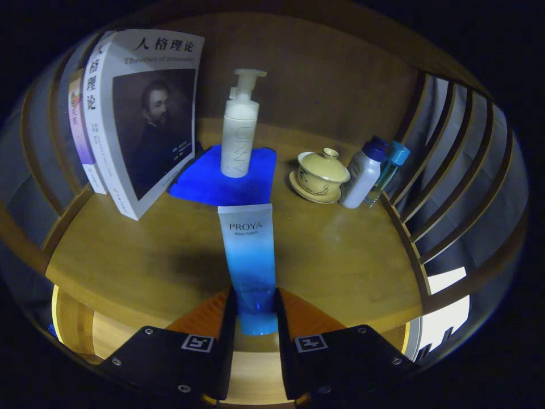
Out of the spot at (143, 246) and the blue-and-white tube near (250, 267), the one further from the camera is the spot at (143, 246).
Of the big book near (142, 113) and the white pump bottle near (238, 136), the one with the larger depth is the white pump bottle.
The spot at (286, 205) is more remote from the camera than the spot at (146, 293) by 5.4in.
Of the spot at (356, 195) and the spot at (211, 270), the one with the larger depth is the spot at (356, 195).
